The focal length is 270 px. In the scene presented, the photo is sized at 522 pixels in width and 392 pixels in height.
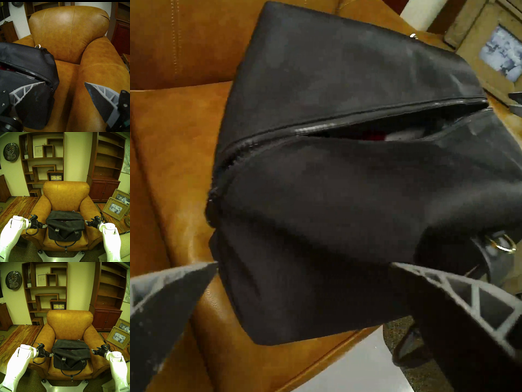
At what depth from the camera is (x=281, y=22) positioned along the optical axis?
0.544 feet

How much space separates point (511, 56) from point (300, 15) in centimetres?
88.7

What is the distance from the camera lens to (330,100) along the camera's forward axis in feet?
0.516

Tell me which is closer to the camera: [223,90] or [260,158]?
[260,158]

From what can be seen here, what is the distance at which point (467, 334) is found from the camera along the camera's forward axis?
0.069 m

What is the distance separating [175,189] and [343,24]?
0.971 feet

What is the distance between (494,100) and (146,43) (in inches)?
37.44

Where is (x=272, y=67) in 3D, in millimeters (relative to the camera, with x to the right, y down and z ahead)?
(-32, -78, 155)

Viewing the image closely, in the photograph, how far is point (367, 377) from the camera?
0.731m

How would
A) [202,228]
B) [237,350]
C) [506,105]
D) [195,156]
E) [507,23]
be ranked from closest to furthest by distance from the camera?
1. [237,350]
2. [202,228]
3. [195,156]
4. [507,23]
5. [506,105]

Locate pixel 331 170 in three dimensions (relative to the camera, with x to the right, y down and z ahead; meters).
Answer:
(0.004, -0.014, 0.141)

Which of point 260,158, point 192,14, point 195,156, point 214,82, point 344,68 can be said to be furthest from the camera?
point 214,82

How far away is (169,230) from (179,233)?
0.043 feet

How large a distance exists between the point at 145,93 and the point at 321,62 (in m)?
0.434

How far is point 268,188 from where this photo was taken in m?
0.130

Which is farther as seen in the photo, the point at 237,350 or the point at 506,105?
the point at 506,105

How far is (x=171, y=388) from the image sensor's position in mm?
175

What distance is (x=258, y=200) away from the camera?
131mm

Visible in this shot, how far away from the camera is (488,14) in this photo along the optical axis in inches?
26.97

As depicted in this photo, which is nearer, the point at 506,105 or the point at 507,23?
the point at 507,23

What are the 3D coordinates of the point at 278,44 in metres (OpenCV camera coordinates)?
(-0.029, -0.097, 0.161)

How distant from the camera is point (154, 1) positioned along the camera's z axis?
368 millimetres

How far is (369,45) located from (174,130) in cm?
33.8
